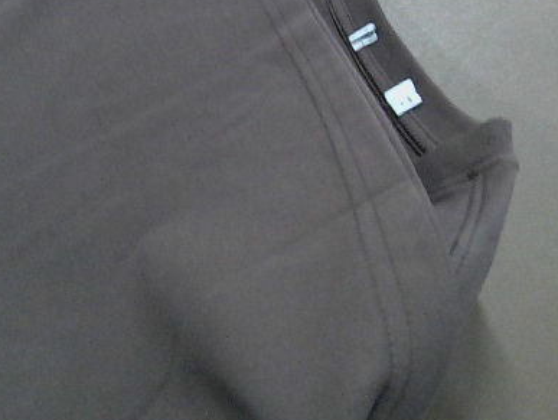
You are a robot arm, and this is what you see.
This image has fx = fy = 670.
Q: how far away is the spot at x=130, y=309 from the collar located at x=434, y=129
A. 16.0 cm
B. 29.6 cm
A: A
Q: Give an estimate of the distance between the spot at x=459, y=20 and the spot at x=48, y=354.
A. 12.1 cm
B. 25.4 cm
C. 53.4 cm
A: B
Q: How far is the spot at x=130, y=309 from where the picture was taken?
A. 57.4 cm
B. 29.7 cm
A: B
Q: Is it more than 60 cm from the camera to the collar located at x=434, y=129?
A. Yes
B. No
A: B
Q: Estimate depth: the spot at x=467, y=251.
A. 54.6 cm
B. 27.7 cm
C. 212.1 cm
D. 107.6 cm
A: B
